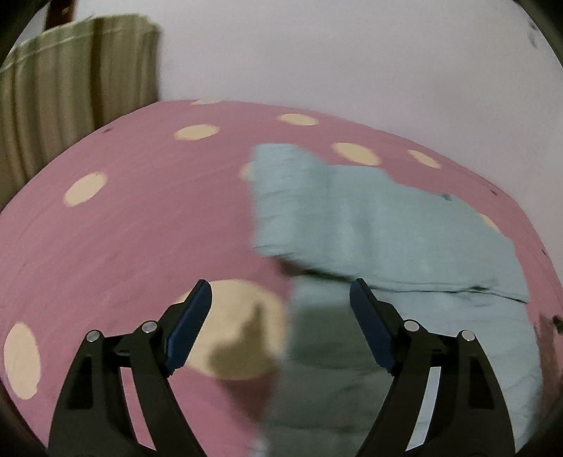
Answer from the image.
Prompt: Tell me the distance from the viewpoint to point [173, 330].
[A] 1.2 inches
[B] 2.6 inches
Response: [B]

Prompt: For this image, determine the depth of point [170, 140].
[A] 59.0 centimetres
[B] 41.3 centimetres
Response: [B]

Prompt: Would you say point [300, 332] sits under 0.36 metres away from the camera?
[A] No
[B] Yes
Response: [B]

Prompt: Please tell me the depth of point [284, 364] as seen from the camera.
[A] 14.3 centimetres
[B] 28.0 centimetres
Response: [A]

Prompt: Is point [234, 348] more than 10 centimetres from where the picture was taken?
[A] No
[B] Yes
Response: [B]

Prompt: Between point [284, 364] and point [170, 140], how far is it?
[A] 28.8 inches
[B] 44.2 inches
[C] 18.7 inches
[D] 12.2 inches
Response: [C]

